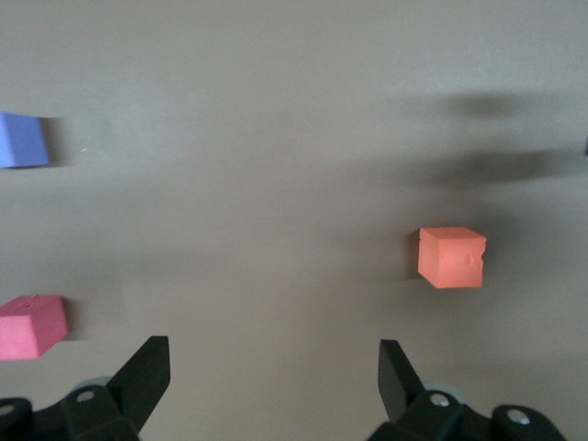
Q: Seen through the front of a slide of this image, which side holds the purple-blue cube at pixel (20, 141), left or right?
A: Left.
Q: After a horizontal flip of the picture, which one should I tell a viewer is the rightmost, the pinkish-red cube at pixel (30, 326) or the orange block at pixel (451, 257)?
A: The pinkish-red cube.
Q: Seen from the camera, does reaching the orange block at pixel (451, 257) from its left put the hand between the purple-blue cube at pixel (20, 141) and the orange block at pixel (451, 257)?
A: Yes.
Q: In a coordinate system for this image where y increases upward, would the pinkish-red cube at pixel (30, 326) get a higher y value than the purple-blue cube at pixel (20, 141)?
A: No.
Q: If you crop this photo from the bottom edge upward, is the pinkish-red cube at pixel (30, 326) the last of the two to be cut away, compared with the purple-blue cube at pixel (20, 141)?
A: No.
